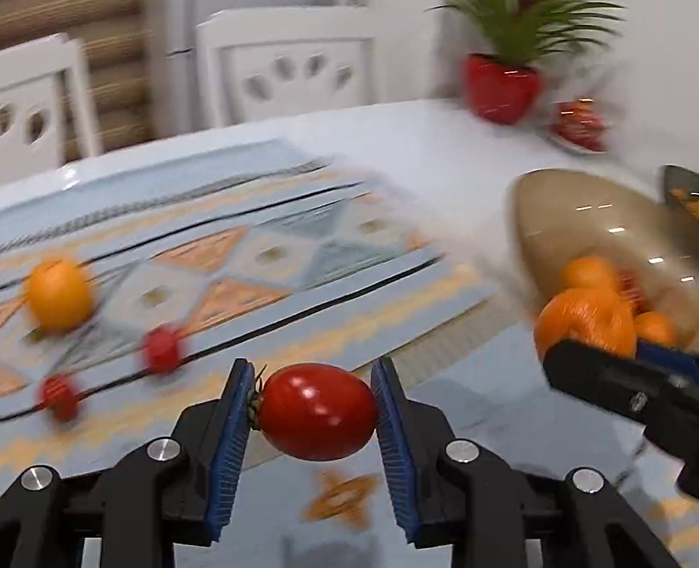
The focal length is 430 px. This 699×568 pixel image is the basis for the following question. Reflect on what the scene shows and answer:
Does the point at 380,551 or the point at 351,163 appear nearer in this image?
the point at 380,551

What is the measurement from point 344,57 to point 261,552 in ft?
2.615

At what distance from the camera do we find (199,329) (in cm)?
28.4

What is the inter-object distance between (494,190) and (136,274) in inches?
16.71

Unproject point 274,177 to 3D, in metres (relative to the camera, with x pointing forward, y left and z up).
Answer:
(0.442, 0.079, 0.113)

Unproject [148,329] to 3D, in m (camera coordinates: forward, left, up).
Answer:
(0.276, 0.140, -0.033)

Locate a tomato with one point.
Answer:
(319, 411)

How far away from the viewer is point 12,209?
1.242ft

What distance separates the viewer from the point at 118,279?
1.000 ft

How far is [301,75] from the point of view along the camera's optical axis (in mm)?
709

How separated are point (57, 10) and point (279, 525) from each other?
1.806m

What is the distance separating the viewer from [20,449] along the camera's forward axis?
189 mm

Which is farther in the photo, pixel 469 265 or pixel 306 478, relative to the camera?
pixel 469 265

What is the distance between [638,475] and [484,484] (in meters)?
0.240

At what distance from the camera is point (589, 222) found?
0.423 metres

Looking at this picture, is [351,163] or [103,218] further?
[351,163]

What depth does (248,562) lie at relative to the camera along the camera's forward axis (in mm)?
175

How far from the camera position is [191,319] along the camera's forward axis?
289 millimetres
